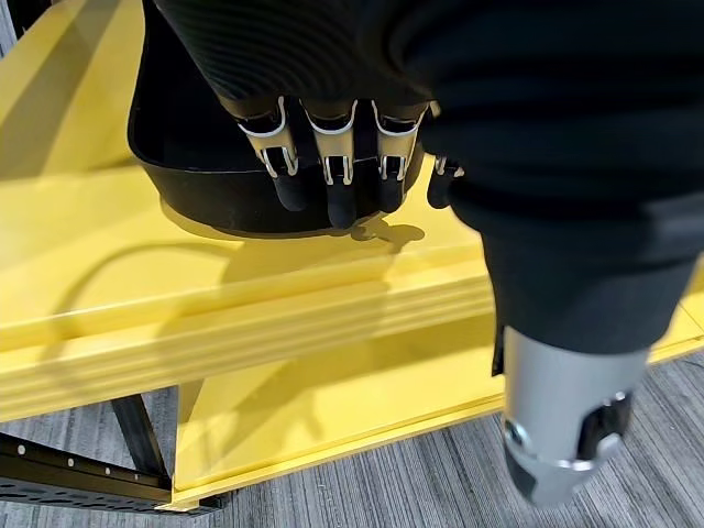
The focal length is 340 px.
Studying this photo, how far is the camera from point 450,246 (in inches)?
7.02

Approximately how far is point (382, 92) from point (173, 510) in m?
0.580

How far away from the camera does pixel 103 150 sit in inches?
8.37

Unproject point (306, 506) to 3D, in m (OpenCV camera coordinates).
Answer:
(-0.080, 0.336, 0.520)

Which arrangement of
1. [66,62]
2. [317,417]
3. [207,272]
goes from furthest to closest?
[317,417], [66,62], [207,272]

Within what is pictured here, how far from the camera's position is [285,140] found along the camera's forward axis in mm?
120

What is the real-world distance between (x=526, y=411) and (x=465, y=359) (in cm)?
50.6

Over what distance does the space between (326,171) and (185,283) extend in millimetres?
84

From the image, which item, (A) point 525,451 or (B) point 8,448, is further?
(B) point 8,448

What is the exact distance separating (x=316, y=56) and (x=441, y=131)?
3.3 centimetres

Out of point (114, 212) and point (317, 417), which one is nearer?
point (114, 212)

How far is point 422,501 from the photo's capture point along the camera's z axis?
53.9cm

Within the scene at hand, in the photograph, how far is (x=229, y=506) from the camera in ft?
1.689

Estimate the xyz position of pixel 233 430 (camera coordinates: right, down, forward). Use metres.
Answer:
(-0.174, 0.204, 0.478)

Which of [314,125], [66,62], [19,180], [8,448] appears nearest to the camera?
[314,125]

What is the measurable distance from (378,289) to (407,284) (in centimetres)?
1.5

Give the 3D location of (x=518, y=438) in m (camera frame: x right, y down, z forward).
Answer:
(0.034, 0.033, 0.075)

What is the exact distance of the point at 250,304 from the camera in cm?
16.3

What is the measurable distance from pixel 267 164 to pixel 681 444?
87.1 cm

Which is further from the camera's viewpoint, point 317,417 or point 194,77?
point 317,417

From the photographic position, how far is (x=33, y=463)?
0.812 ft

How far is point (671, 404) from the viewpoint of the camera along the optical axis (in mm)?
676

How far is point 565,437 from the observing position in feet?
0.225
